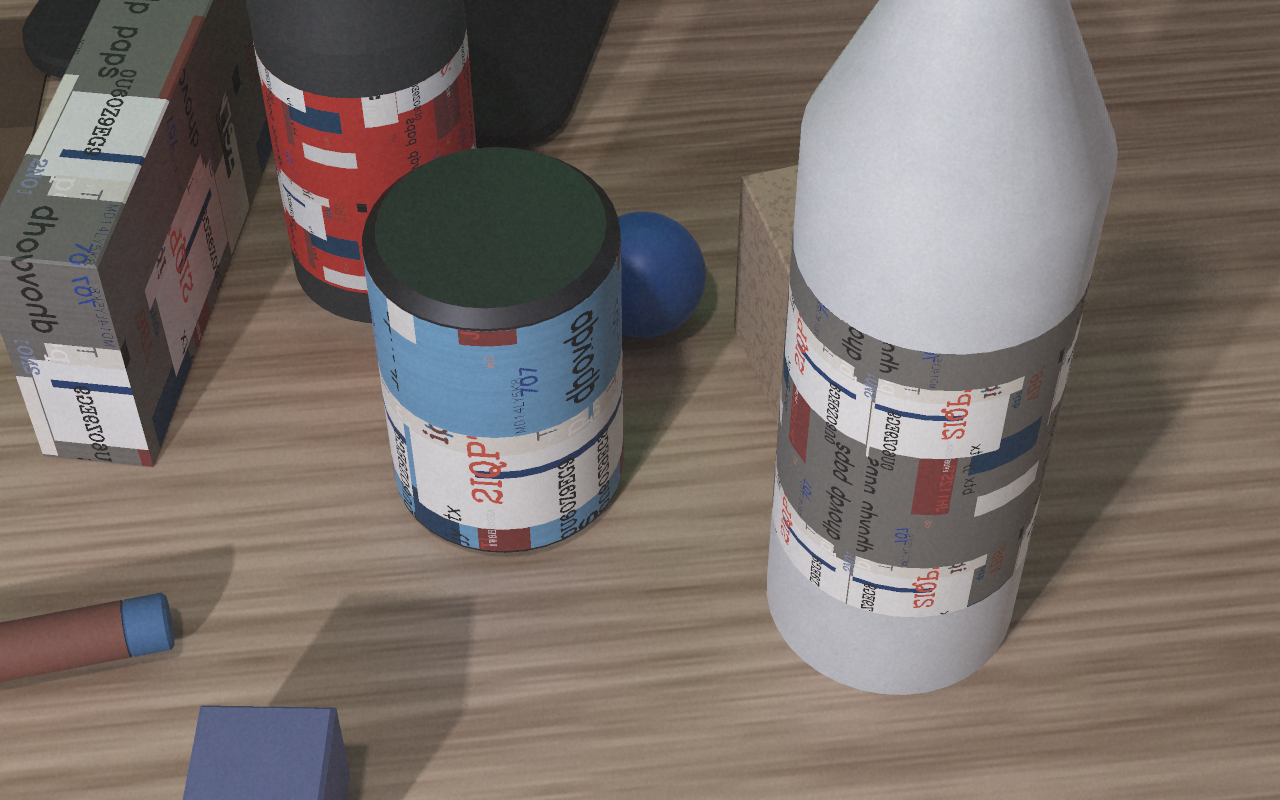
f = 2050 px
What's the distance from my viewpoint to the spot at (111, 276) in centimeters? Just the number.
61.1
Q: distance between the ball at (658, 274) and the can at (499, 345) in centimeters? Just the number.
11.8
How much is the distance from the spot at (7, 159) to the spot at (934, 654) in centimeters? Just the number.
39.7
